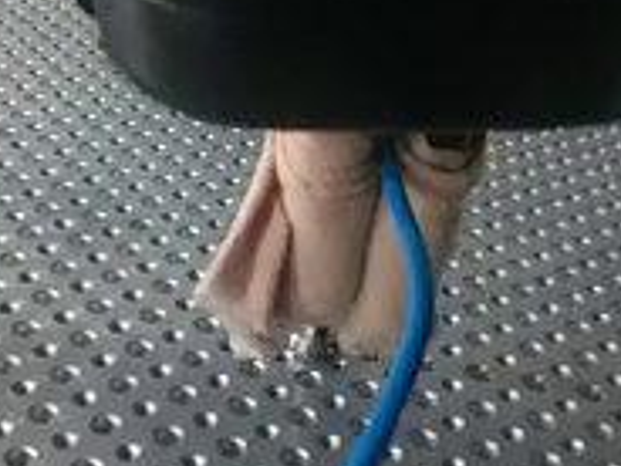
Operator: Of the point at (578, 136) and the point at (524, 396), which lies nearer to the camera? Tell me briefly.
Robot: That would be the point at (524, 396).
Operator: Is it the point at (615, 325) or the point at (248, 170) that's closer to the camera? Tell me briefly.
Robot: The point at (615, 325), by the look of it.
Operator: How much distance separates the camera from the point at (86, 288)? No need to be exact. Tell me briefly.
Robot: I'd say 39 cm.
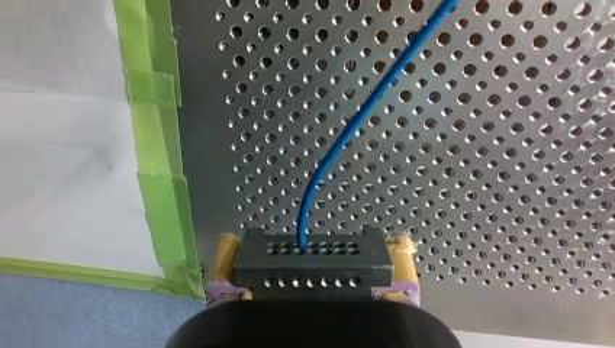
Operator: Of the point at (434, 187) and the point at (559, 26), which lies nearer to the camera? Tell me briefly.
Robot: That would be the point at (559, 26).
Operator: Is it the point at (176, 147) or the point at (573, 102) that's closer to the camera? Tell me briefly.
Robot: The point at (573, 102), by the look of it.
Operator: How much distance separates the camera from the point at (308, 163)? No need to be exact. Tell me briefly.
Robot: I'd say 35 cm.
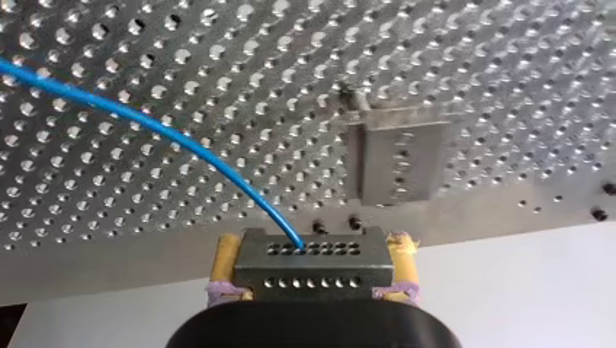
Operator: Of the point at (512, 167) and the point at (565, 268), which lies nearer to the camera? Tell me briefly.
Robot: That would be the point at (512, 167).
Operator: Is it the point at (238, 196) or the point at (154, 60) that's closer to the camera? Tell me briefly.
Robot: The point at (154, 60), by the look of it.
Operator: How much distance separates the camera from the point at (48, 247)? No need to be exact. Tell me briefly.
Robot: I'd say 34 cm.
